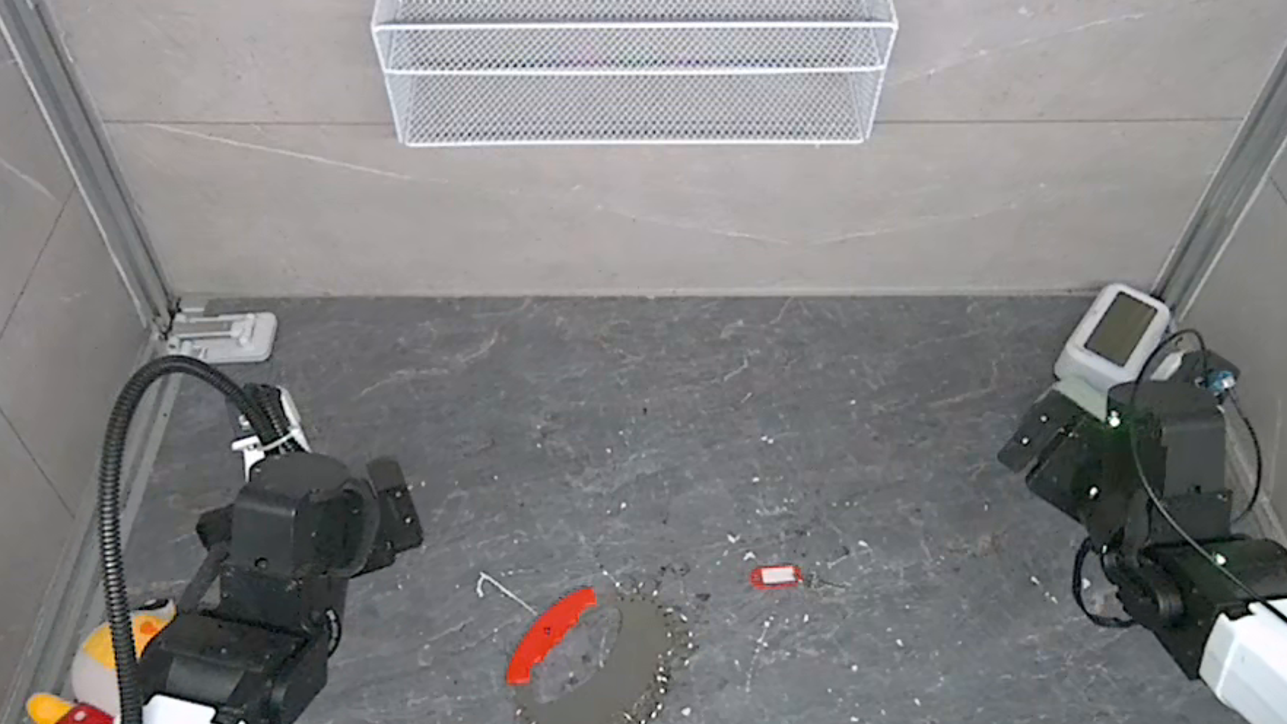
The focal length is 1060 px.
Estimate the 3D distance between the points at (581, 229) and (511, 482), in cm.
30.9
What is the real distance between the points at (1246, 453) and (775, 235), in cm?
56.4
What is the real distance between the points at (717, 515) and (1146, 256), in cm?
62.0
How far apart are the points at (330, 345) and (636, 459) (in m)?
0.375
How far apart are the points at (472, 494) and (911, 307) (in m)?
0.553
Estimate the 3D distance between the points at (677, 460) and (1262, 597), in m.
0.597
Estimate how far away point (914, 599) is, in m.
0.993
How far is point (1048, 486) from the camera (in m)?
0.765
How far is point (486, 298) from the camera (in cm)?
125.1
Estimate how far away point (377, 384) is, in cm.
115.8
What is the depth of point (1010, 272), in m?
1.253
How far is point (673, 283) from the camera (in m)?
1.272
